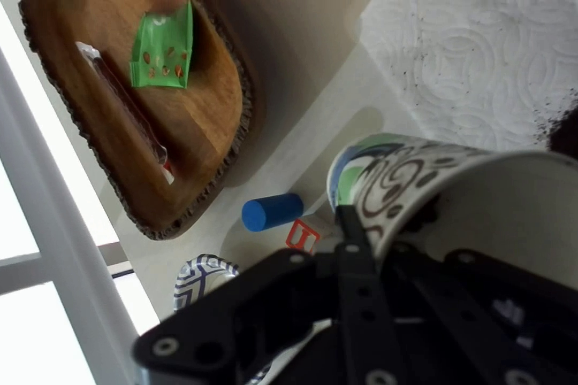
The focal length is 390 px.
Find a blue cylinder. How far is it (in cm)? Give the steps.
Position in the image: (273, 210)
Opposite edges: (268, 197), (276, 226)
Size in pixels = sqrt((276 - 268)^2 + (226 - 197)^2) = 30 px
Actual size ≈ 2.8 cm
Depth = focal length * actual size / size in pixels = 390 * 2.8 / 30 = 36.4 cm
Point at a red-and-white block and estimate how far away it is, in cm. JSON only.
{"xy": [303, 236], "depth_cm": 35.7}
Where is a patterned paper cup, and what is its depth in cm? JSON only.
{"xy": [407, 176], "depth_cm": 13.9}
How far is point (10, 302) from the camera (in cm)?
53.6
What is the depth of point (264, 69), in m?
0.402
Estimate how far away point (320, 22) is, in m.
0.358
